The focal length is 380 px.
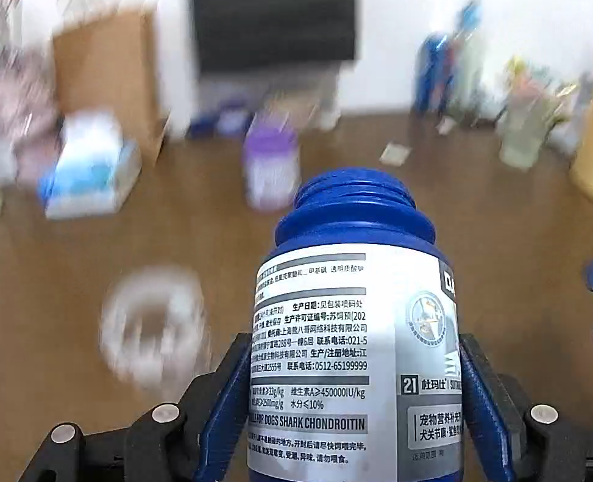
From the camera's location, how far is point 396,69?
0.69m

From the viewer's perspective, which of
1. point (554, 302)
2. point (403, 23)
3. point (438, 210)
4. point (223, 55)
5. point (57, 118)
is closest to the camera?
point (554, 302)

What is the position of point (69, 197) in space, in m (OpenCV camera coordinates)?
(-0.320, -0.059, 0.455)

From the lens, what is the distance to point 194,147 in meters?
0.62

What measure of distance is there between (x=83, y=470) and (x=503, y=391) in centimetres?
9.9

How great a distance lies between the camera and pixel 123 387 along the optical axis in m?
0.27

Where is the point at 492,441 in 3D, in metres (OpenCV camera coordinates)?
(0.041, 0.045, 0.066)

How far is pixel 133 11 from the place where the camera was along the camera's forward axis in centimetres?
47.0

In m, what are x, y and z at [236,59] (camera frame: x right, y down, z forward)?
(-0.097, -0.269, 0.513)

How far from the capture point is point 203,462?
6.6cm

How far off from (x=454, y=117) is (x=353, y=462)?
0.75 metres

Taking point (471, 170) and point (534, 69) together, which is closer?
point (471, 170)

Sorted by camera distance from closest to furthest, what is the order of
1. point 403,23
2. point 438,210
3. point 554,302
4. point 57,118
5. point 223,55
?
point 554,302, point 438,210, point 223,55, point 57,118, point 403,23

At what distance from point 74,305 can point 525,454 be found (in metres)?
0.40

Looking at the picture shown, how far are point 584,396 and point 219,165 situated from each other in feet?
1.79

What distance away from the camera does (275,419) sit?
0.274ft

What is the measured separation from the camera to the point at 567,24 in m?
0.64

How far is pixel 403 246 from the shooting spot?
0.304 ft

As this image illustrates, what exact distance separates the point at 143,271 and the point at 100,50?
15.36 inches

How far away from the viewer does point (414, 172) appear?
1.686 ft

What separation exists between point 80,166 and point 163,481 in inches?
20.37

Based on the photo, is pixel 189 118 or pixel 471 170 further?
pixel 189 118

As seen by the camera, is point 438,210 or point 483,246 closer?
point 483,246
